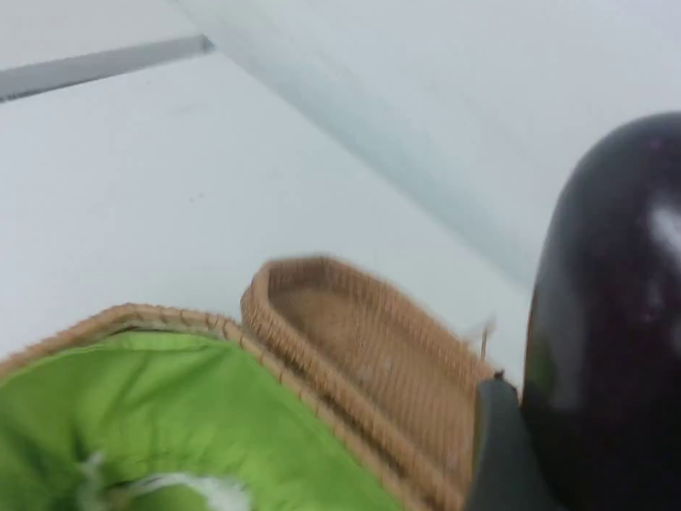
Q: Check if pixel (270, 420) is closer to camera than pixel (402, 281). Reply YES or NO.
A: YES
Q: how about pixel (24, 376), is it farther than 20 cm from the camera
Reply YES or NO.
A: YES
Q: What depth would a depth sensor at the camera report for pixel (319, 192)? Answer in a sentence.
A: From where the picture was taken, pixel (319, 192) is about 70.2 cm away.
